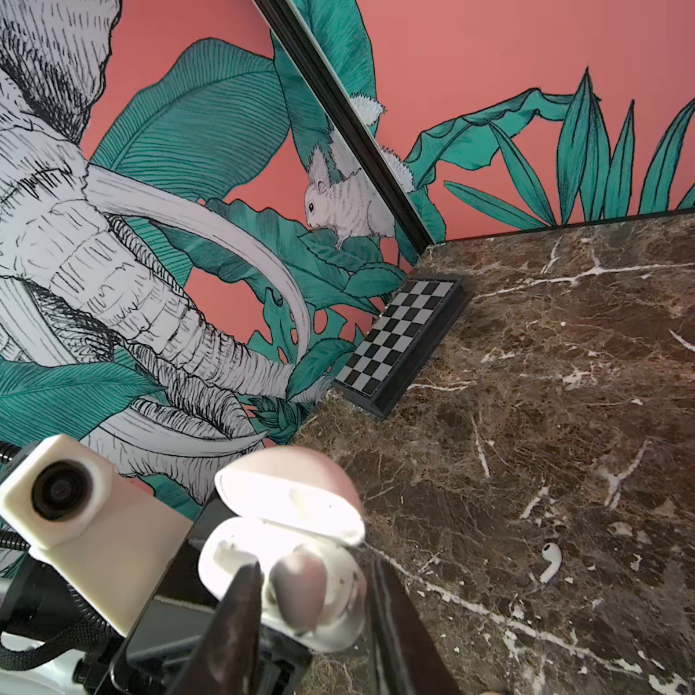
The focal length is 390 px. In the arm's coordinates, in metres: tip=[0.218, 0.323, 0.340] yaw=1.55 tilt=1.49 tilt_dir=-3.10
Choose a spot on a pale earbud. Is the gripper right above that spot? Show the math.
Pale earbud: at (552, 553)
Spot straight below the gripper: (316, 590)
Gap right in the image: about 0.031 m
Gap up in the image: about 0.149 m
Image right, in the arm's axes = (cos(yaw), sin(yaw)) = (cos(1.55), sin(1.55)) = (0.021, 1.000)
Image up, in the arm's axes = (-sin(yaw), cos(yaw)) = (-1.000, 0.021)
Move = gap right * image right + gap up * image up = 0.031 * (0.021, 1.000) + 0.149 * (-1.000, 0.021) = (-0.148, 0.034) m
Target = tip + move = (0.218, 0.323) + (-0.148, 0.034) = (0.070, 0.357) m
Distance to move = sqrt((-0.148)^2 + 0.034^2) = 0.152 m
Lined up (within 0.02 m)? 0.152 >= 0.02, so no
